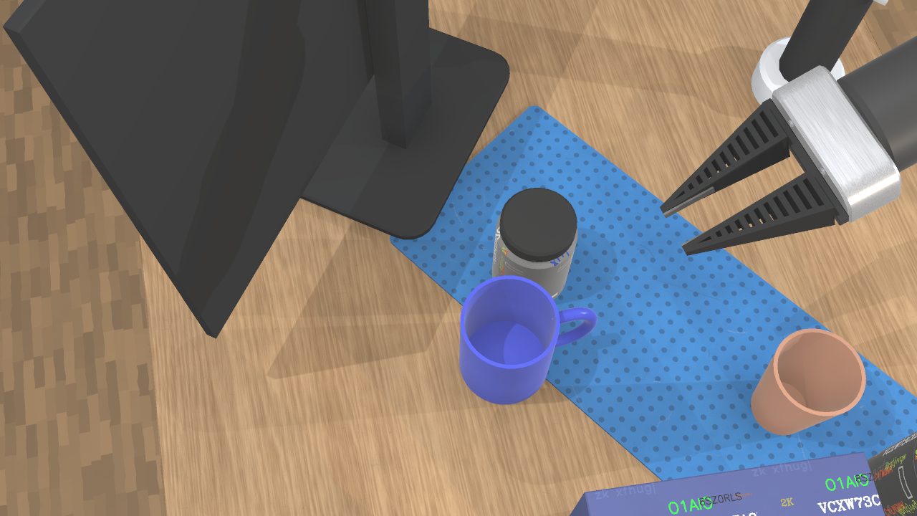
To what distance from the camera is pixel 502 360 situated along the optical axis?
2.618 feet

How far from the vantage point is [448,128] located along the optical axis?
88.8 centimetres

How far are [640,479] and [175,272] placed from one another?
40.3 centimetres

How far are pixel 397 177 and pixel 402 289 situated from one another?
10.7 centimetres

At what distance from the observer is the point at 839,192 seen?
51.7cm

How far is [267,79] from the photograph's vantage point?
1.988 ft

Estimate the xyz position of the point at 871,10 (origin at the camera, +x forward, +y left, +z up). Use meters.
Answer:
(1.756, -0.764, 0.458)

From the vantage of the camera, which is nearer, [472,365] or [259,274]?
[472,365]

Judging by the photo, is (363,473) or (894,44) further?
(894,44)

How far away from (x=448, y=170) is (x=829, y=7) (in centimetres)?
35.2

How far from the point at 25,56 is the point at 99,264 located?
120.2 cm

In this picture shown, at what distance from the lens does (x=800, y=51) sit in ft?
2.786

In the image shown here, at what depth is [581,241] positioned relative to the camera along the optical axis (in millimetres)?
850

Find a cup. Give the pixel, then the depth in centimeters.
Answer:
[809,380], 77.0 centimeters

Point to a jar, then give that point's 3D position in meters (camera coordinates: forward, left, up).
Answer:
(536, 239), at (0.733, -0.060, 0.015)

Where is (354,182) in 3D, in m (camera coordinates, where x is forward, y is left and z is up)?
(0.863, 0.094, 0.069)

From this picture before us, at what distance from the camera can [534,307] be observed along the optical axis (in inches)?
30.09

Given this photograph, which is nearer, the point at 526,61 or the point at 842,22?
the point at 842,22

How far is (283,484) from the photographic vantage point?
0.759m
